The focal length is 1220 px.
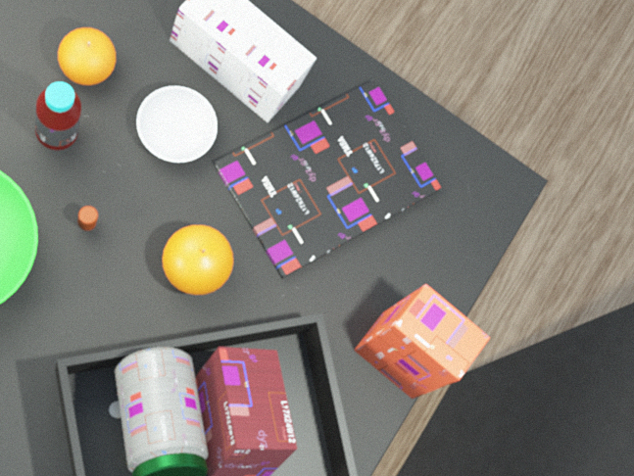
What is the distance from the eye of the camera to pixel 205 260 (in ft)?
4.50

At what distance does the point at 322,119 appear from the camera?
4.973 ft

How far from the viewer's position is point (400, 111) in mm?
1556

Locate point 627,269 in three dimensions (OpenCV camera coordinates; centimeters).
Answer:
(67.2, 6.9, 263.0)

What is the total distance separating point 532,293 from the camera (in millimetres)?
2564

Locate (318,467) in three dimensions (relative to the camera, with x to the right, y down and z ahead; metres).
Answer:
(0.002, 0.267, 1.413)

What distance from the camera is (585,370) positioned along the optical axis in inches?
69.31

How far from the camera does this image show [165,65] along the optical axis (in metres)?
1.50

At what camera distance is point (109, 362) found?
1.35 metres

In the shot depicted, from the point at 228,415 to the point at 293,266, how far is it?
0.824 ft

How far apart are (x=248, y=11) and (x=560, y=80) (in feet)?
4.65

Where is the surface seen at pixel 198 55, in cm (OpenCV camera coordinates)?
(-14.5, -22.3, 148.5)

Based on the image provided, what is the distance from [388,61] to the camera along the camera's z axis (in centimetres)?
262.1

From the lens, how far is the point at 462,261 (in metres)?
1.52

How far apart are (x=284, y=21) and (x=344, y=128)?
16.1 centimetres

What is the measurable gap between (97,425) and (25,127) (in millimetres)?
361
